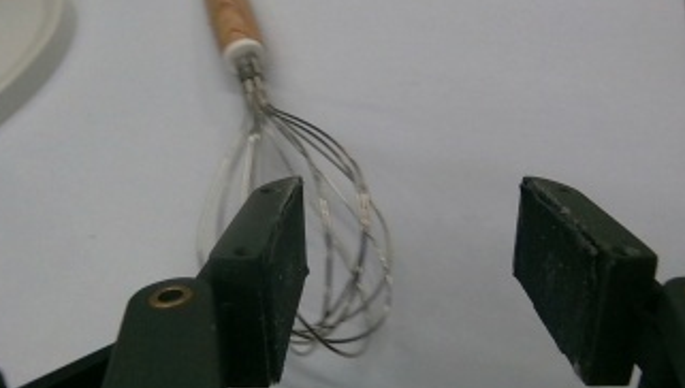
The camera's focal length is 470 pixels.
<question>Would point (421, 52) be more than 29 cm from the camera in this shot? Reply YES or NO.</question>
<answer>NO</answer>
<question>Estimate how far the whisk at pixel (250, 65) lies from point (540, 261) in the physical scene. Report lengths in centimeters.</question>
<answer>About 17.0 cm.</answer>
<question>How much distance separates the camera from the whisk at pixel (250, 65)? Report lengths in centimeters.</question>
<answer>I'd say 22.0 cm.</answer>
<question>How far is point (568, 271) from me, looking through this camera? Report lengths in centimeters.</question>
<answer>8.0 cm or so.</answer>
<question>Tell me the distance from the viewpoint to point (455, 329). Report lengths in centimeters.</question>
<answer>Around 14.7 cm.</answer>
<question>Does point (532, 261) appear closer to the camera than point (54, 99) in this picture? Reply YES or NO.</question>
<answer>YES</answer>
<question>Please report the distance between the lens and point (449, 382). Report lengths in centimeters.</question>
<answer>Estimated at 13.8 cm.</answer>
